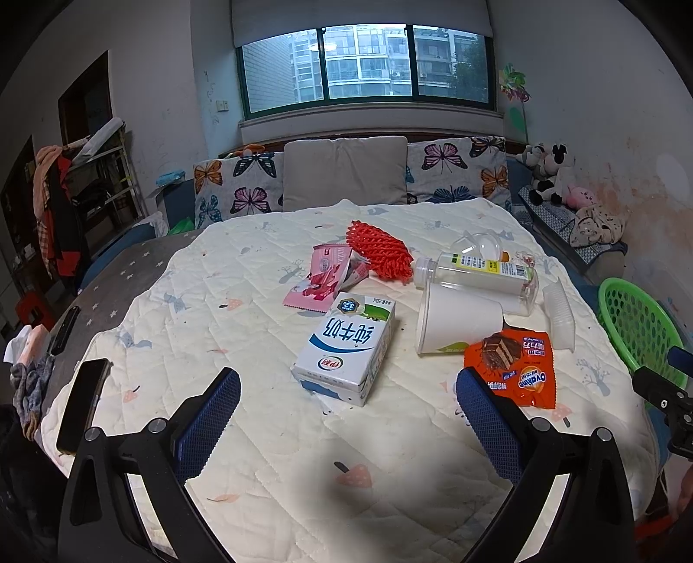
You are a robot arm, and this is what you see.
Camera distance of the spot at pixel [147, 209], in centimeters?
141.1 cm

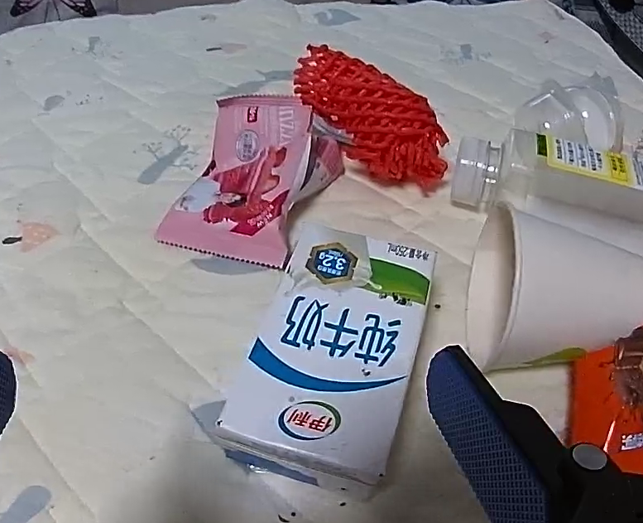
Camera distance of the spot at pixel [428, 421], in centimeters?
22.3 cm

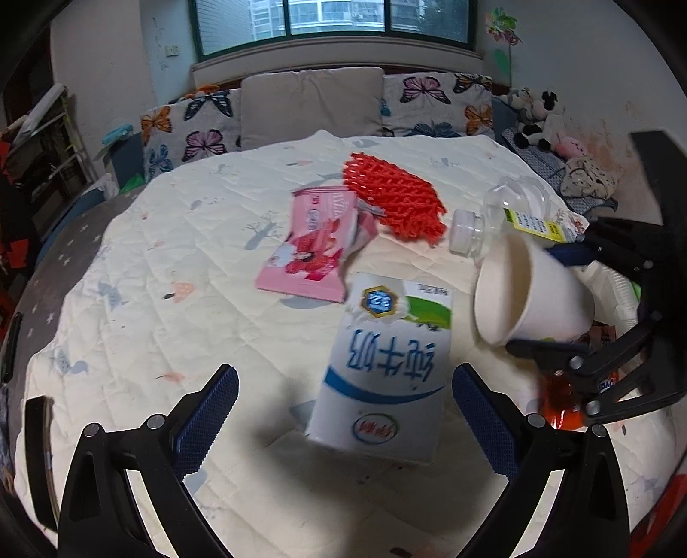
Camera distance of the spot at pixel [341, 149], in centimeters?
40.8 cm

